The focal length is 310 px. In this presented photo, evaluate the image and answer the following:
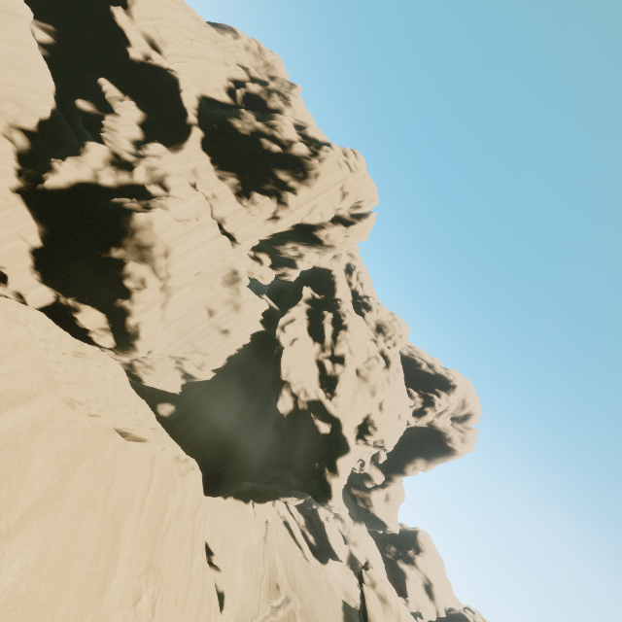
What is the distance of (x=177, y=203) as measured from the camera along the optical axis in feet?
84.4

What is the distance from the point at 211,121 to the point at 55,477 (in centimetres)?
3605

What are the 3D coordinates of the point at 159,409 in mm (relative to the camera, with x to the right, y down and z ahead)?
(-15079, 9843, 31031)

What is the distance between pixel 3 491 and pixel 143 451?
10.6ft

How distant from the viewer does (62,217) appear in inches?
959

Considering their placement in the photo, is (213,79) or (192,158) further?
(213,79)

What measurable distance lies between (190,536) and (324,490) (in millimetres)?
24312

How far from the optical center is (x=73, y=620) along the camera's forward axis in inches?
121

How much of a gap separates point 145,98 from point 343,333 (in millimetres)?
35794

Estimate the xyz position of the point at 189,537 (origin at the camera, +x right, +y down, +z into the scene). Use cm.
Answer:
(-434, 807, 1106)

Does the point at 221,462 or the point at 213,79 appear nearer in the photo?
the point at 221,462

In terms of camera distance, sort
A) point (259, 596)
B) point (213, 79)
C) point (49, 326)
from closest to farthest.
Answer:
point (49, 326), point (213, 79), point (259, 596)

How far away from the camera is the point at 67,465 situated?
352 centimetres

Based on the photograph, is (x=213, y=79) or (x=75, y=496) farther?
(x=213, y=79)

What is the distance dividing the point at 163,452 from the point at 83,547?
3786mm

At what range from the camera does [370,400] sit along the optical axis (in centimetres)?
4209

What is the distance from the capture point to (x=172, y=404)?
3209 centimetres

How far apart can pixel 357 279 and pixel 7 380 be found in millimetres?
62372

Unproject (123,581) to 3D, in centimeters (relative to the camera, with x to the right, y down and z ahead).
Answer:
(-241, 348, 400)

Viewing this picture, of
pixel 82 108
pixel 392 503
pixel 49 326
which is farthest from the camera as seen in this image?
pixel 392 503

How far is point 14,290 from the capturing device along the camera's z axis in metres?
23.1

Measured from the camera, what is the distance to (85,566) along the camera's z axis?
3.34 meters

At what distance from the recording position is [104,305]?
26406 millimetres
